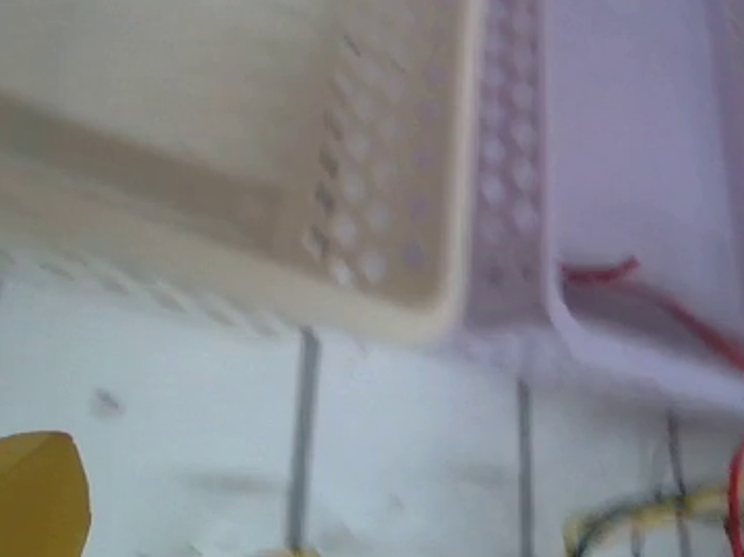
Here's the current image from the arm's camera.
If the lilac basket located at <672, 110> slid sideways at a constant speed, which way, left or right, would get it out of the photo sooner?
=> right
Which way should I slide the picture under the crop box to centre the lilac basket located at <672, 110>, right or left?
=> left
